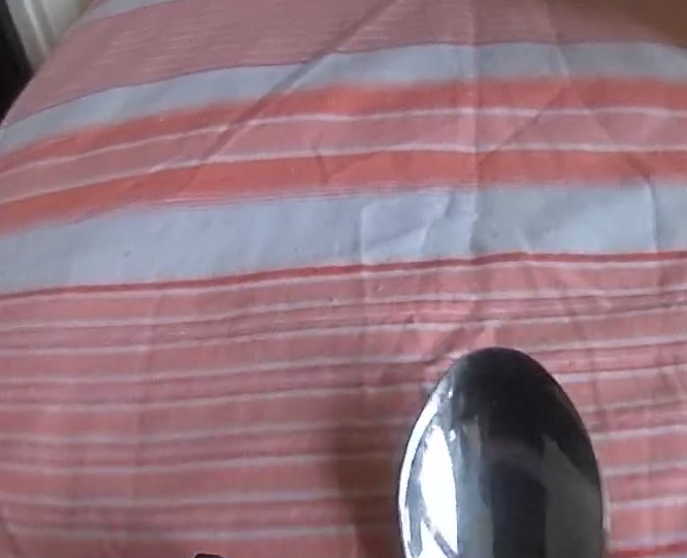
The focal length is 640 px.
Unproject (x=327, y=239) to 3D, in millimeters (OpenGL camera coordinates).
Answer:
(-5, 11, -177)

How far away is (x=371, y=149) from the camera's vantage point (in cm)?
19.8

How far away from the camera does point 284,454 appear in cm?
13.9

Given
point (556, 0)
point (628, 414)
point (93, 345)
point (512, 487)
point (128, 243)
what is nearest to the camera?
point (512, 487)

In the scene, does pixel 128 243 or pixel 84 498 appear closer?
pixel 84 498

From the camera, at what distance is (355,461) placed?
13.5 cm

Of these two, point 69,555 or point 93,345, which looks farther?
point 93,345

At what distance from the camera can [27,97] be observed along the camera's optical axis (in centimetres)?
27.6

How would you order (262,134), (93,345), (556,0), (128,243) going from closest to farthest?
(93,345), (128,243), (262,134), (556,0)

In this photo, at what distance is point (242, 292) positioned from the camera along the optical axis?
6.69 inches

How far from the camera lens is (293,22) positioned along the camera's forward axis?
26.4cm

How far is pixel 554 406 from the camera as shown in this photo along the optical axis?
114 mm

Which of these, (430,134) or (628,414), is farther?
(430,134)

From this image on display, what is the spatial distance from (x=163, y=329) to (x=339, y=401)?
5.5cm

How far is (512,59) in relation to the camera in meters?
0.223

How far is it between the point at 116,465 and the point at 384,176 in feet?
0.360

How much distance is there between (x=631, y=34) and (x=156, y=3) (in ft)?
0.767

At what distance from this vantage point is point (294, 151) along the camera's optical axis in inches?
7.99

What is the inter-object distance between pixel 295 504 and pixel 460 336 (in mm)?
56

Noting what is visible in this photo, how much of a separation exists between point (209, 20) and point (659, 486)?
0.268 m

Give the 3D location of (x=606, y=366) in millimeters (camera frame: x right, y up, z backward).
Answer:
(61, -20, -139)

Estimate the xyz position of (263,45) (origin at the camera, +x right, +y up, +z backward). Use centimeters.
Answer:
(-3.7, 9.7, -25.3)

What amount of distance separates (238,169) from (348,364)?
83mm
